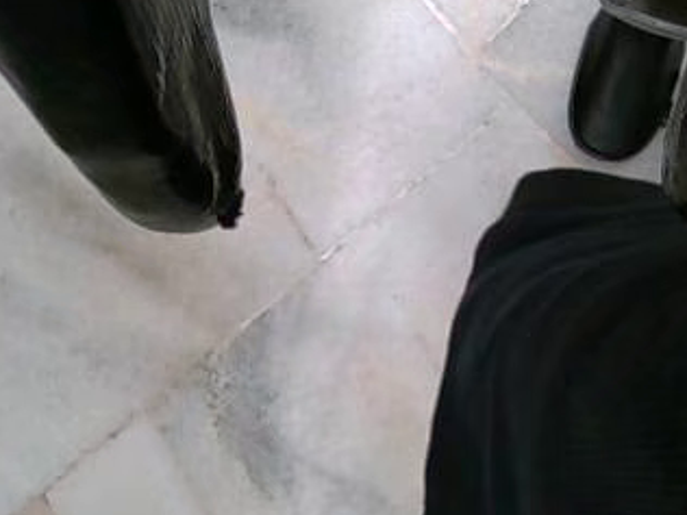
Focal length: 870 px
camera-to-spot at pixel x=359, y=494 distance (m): 0.66
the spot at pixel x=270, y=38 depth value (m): 0.68
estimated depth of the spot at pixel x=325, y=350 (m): 0.67
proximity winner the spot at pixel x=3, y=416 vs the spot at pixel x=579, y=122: spot at pixel x=579, y=122
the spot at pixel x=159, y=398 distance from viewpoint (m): 0.70
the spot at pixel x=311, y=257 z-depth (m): 0.67
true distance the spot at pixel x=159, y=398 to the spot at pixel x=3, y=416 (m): 0.14
